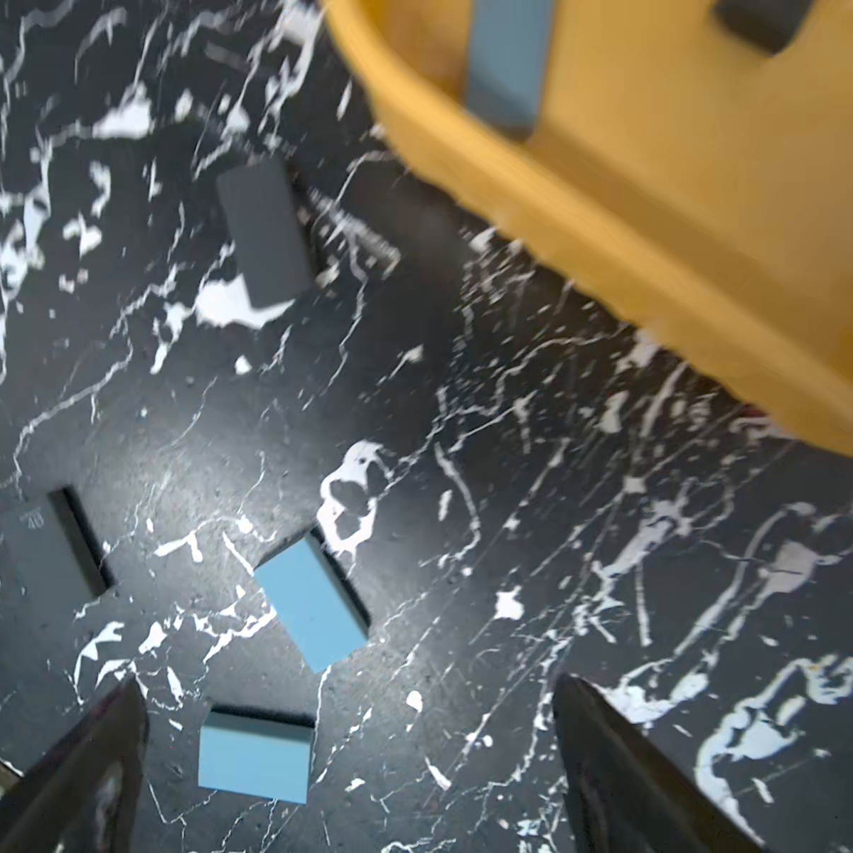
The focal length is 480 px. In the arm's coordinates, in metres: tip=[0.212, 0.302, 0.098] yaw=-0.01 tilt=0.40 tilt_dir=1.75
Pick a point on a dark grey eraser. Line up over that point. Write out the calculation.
Dark grey eraser: at (253, 188)
Going straight down, the gripper lands at: (376, 555)
Error right in the image ≈ -0.043 m
Error up in the image ≈ 0.123 m
Image right, in the arm's axes = (cos(yaw), sin(yaw)) = (cos(-0.01), sin(-0.01)) = (1.000, -0.010)
Image up, in the arm's axes = (-sin(yaw), cos(yaw)) = (0.010, 1.000)
Move = error right × image right + error up × image up = -0.043 × (1.000, -0.010) + 0.123 × (0.010, 1.000) = (-0.042, 0.123) m
Goal = tip + move = (0.212, 0.302) + (-0.042, 0.123) = (0.170, 0.425) m
Distance to move = √((-0.042)² + 0.123²) = 0.130 m
Lined up already (within 0.02 m)? 0.130 ≥ 0.02, so no
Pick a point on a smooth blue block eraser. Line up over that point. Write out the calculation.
Smooth blue block eraser: at (324, 623)
Going straight down, the gripper lands at: (376, 555)
Error right in the image ≈ -0.019 m
Error up in the image ≈ -0.022 m
Image right, in the arm's axes = (cos(yaw), sin(yaw)) = (cos(-0.01), sin(-0.01)) = (1.000, -0.010)
Image up, in the arm's axes = (-sin(yaw), cos(yaw)) = (0.010, 1.000)
Move = error right × image right + error up × image up = -0.019 × (1.000, -0.010) + (-0.022) × (0.010, 1.000) = (-0.019, -0.022) m
Goal = tip + move = (0.212, 0.302) + (-0.019, -0.022) = (0.193, 0.280) m
Distance to move = √((-0.019)² + (-0.022)²) = 0.029 m
Lined up already (within 0.02 m)? 0.029 ≥ 0.02, so no
